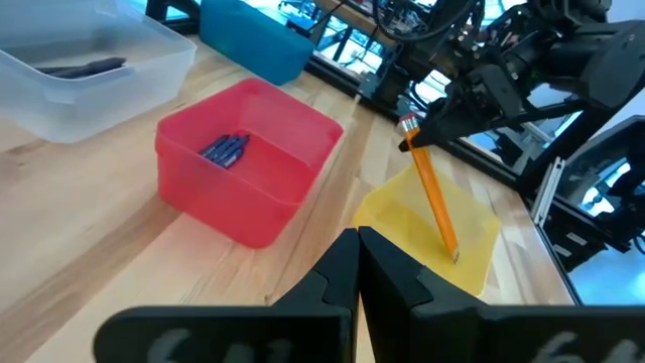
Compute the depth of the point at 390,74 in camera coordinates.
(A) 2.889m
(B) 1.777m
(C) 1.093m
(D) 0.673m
(D) 0.673m
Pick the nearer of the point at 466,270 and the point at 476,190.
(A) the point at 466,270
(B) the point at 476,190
(A) the point at 466,270
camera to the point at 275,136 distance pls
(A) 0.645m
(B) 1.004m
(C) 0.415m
(C) 0.415m
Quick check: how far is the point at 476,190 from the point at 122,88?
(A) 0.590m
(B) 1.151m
(A) 0.590m
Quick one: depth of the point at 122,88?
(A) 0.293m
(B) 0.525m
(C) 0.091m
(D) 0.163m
(A) 0.293m
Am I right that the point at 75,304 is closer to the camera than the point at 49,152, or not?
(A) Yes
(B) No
(A) Yes
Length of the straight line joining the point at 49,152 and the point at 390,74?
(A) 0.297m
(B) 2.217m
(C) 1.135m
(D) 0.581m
(D) 0.581m
